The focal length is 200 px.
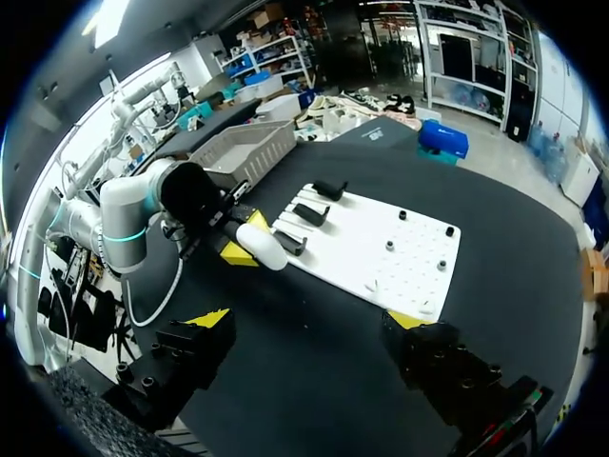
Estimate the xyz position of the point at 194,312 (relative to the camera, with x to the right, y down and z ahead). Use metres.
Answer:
(-0.208, 0.134, 0.306)

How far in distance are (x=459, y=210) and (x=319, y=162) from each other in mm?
320

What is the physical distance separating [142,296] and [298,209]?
462 mm

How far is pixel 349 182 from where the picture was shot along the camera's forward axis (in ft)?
1.243

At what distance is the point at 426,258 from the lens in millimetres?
241

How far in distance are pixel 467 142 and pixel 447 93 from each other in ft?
6.481

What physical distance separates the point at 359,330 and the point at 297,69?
150.13 inches

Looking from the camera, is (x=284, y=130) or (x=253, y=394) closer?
(x=253, y=394)

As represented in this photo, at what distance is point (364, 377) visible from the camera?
0.189 metres

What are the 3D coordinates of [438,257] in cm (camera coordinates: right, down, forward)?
(17.9, 2.5, 23.6)

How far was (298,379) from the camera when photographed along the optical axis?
0.208 meters

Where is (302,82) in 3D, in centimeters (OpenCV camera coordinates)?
(-11.5, -274.9, 273.1)

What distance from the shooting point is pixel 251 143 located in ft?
2.072

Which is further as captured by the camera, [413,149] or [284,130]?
[413,149]

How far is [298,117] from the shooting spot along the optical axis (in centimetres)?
144.4

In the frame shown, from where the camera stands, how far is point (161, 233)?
0.496 m

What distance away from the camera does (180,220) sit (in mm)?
218

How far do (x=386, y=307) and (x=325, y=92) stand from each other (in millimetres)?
3869

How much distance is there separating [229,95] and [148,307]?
11.755 feet

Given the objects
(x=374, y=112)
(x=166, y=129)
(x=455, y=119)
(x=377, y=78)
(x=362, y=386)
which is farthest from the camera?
(x=377, y=78)

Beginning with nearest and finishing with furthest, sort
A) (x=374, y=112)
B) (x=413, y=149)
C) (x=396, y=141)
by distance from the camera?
(x=396, y=141) < (x=413, y=149) < (x=374, y=112)

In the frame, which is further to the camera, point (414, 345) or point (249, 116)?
point (249, 116)

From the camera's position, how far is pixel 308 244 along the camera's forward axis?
1.022 feet
